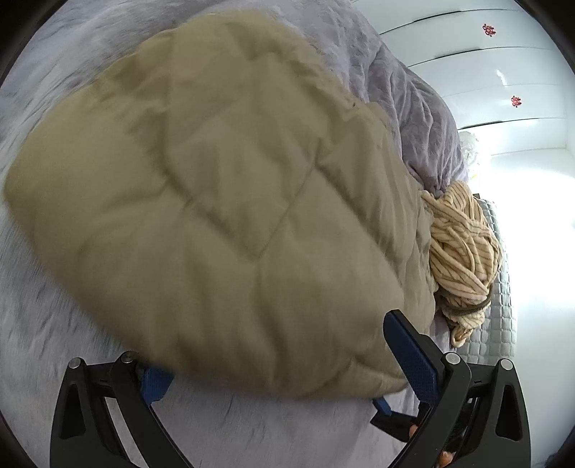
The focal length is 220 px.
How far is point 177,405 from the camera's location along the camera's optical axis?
0.081 m

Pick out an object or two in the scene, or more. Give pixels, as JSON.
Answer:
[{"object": "fuzzy pale purple blanket", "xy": [54, 342]}, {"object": "big puffy tan quilted coat", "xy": [216, 202]}]

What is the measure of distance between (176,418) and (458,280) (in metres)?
0.659

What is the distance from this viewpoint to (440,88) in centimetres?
124.3

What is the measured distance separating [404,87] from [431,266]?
513mm

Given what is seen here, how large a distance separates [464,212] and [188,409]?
724mm

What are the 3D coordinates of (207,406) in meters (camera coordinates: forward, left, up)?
(0.091, 0.045, -0.088)

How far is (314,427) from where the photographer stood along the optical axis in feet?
0.474

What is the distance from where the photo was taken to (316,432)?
0.145 metres

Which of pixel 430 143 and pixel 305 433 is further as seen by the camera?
pixel 430 143

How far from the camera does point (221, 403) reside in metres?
0.097

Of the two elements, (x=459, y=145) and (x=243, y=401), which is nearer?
(x=243, y=401)

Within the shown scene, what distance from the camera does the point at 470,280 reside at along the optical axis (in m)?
0.455

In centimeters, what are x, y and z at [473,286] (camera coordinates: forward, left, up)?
(45.5, -52.0, -11.6)

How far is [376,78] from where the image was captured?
1.203 feet

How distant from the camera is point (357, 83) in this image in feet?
0.993

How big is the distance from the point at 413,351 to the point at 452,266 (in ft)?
1.847

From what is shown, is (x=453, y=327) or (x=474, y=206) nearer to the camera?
(x=474, y=206)
